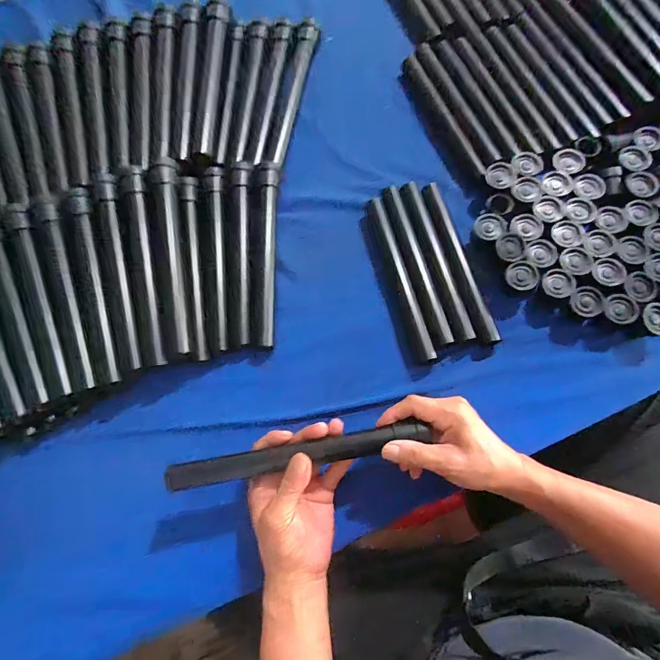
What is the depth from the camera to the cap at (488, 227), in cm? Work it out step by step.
Edge pixels: (472, 227), (508, 227)
True size across the line of sight: about 4.2 cm
Size in the image = 508 - 472 = 36 px
Focal length: about 380 px
Depth = focal length * true size / size in the image = 380 * 4.2 / 36 = 44.3 cm
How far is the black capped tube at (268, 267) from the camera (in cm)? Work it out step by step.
Edge pixels: (269, 161), (264, 349)
True size across the line of sight: about 23.4 cm
Size in the image = sqrt((269 - 264)^2 + (349 - 161)^2) = 188 px
Depth = focal length * true size / size in the image = 380 * 23.4 / 188 = 47.3 cm
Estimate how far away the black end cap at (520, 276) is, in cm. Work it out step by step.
Edge pixels: (504, 276), (540, 276)
True size across the line of sight: about 4.1 cm
Size in the image = 540 - 504 = 36 px
Depth = focal length * true size / size in the image = 380 * 4.1 / 36 = 43.3 cm
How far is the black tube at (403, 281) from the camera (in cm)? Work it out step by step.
Edge pixels: (369, 201), (428, 363)
True size across the line of sight: about 21.0 cm
Size in the image = sqrt((428 - 369)^2 + (363 - 201)^2) = 172 px
Depth = focal length * true size / size in the image = 380 * 21.0 / 172 = 46.4 cm
